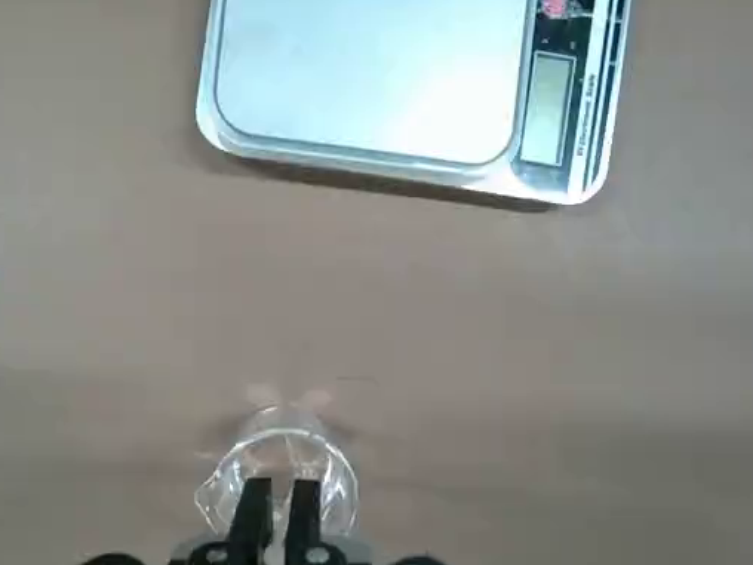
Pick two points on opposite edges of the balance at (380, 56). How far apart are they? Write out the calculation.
Physical span ≈ 20.2 cm
Endpoints: (204, 34), (621, 86)
Span in pixels = √((621 - 204)² + (86 - 34)²) = 420 px
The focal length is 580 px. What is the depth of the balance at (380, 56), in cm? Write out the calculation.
Distance = focal length · physical span / span in pixels = 580 · 20.2 / 420 = 27.9 cm
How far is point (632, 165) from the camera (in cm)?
30.5
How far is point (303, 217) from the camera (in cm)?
29.5
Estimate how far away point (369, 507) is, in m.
0.302
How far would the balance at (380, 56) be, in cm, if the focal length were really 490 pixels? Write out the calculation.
Distance = focal length · physical span / span in pixels = 490 · 20.2 / 420 = 23.6 cm
